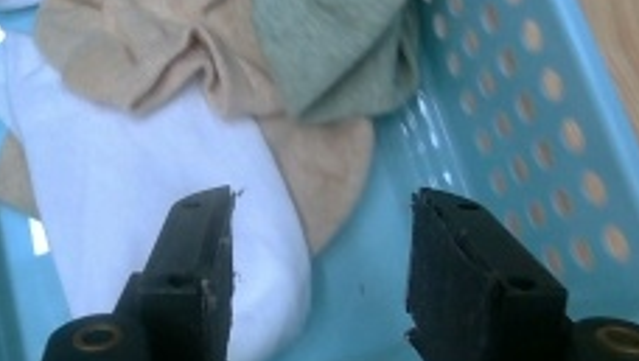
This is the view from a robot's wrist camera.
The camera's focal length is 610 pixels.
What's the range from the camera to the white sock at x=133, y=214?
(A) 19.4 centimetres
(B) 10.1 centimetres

A

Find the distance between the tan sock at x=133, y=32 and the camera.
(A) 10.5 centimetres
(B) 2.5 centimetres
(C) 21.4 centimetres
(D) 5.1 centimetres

C

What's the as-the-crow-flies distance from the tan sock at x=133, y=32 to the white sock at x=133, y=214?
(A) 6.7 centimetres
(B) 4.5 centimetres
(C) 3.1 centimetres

A

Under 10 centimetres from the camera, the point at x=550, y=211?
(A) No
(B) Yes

A

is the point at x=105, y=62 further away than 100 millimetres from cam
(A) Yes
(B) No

A

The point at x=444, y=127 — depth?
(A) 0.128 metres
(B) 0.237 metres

B

